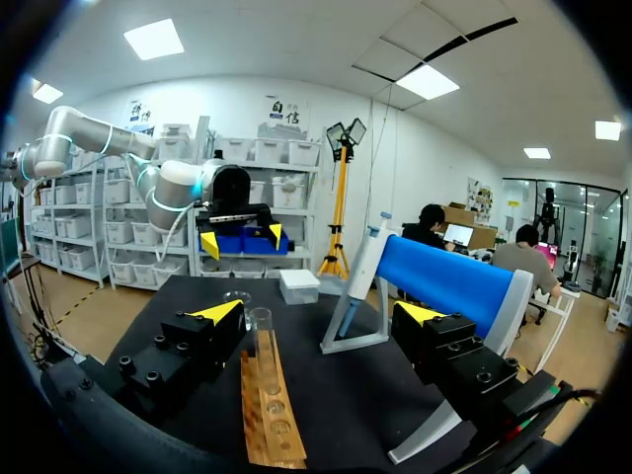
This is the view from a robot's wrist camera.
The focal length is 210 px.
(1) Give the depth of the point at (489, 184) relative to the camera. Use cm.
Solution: approx. 367.7 cm
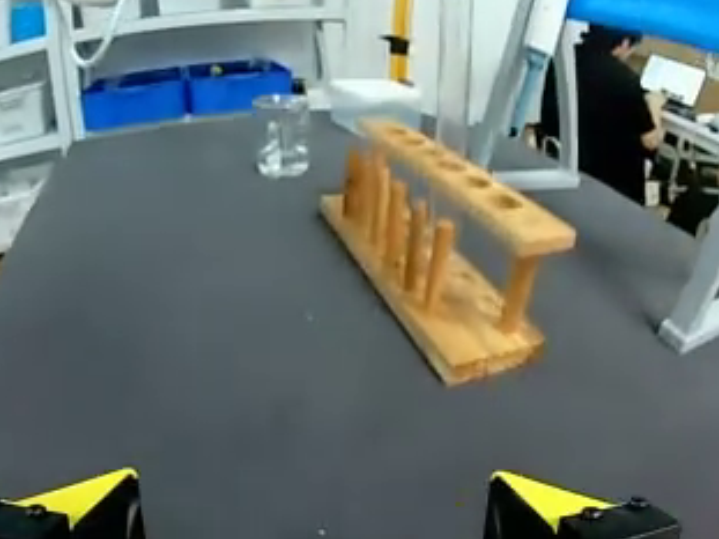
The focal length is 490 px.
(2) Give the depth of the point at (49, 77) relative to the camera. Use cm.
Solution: approx. 163.5 cm
